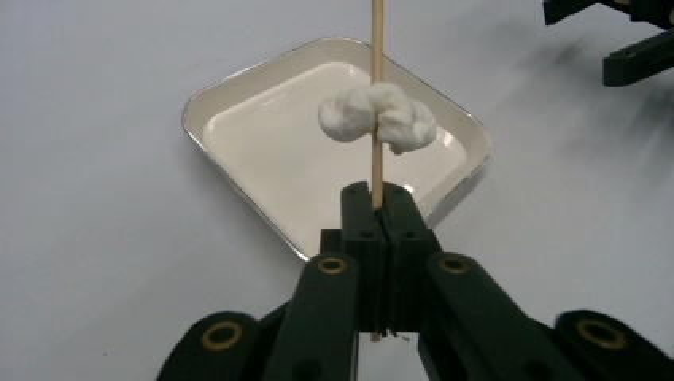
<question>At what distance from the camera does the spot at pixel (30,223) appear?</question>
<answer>6.8 in</answer>
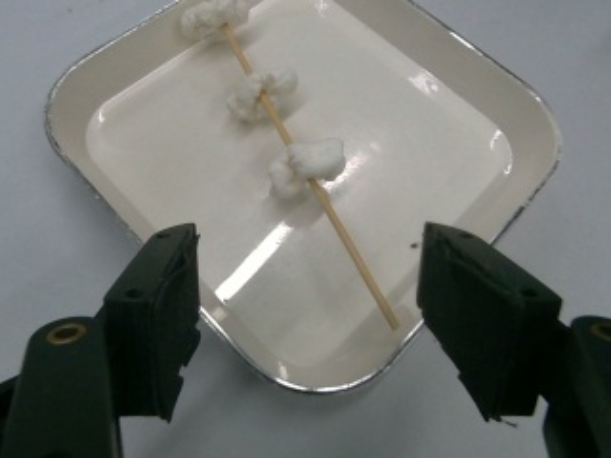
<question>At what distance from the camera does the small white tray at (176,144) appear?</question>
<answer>6.2 in</answer>
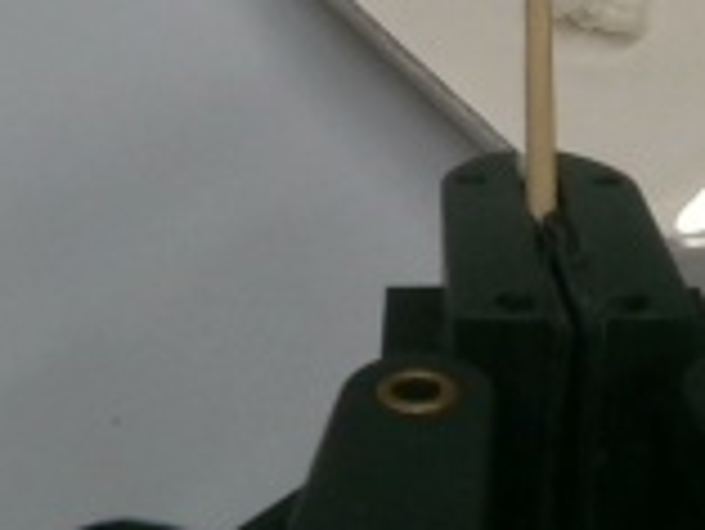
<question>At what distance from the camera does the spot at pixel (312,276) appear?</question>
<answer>7.7 in</answer>
